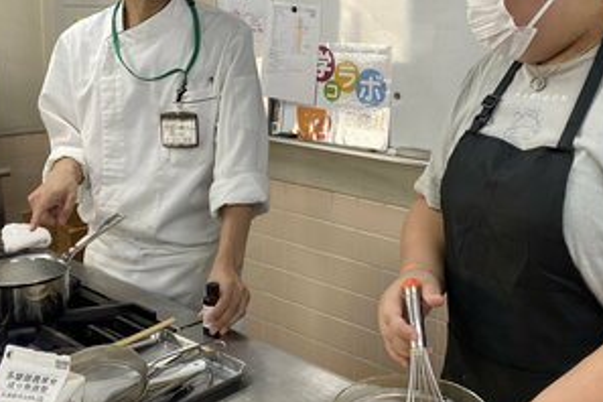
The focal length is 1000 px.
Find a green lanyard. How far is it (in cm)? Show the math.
Position in the image: (169, 72)
Opposite edges: (118, 59), (197, 39)
Span in the image = √((197 - 118)² + (59 - 39)²) = 81 px
Physical span ≈ 18.3 cm
Distance = focal length × physical span / span in the image = 1000 × 18.3 / 81 = 225.9 cm
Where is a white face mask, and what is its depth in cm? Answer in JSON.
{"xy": [500, 17], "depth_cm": 145.3}
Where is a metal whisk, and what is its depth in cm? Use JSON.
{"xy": [423, 386], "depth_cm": 145.8}
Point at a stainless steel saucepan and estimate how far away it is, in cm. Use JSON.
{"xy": [33, 283], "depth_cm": 169.1}
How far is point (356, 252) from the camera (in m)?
2.993
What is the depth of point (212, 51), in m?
2.197
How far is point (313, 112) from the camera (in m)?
3.048
